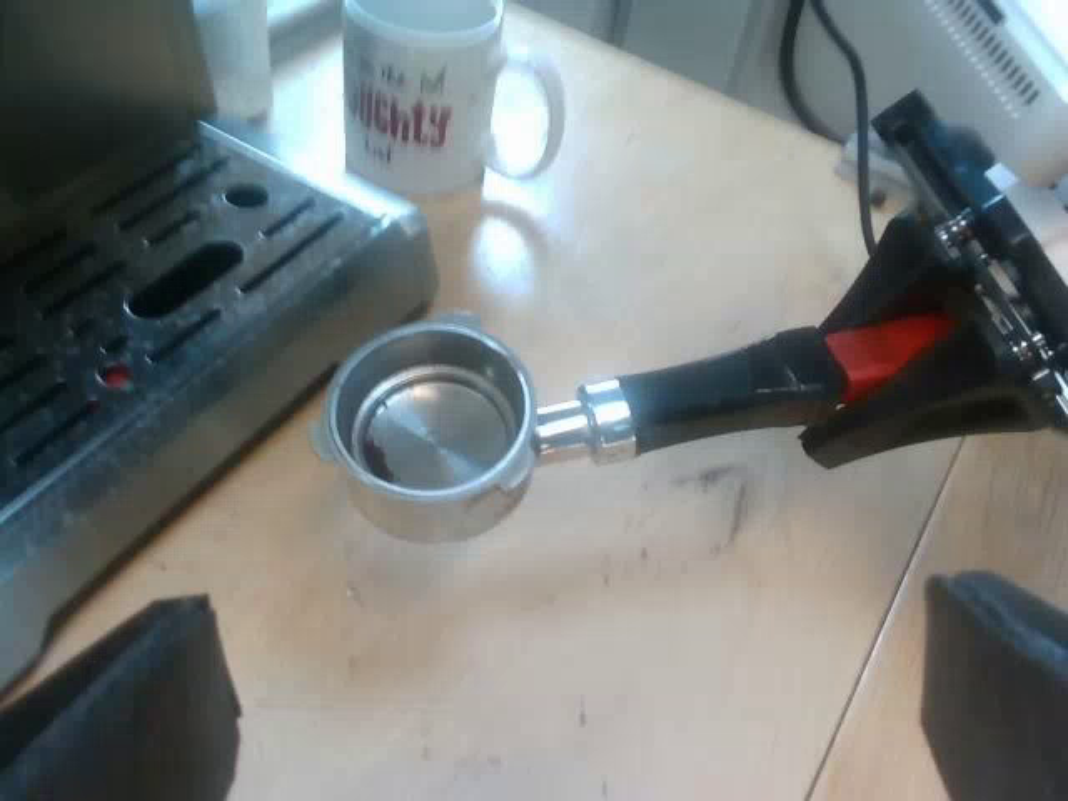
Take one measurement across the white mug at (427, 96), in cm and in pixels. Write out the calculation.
True size ≈ 11.3 cm
Endpoints: (346, 96), (563, 96)
Apparent size = 563 - 346 = 217 px
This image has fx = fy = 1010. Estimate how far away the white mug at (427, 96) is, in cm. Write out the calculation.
Depth = focal length * true size / apparent size = 1010 * 11.3 / 217 = 52.6 cm
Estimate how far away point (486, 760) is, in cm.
35.1
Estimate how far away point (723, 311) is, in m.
0.531
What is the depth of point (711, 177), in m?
0.614
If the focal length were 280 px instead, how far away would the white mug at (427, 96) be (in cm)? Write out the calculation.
Depth = focal length * true size / apparent size = 280 * 11.3 / 217 = 14.6 cm
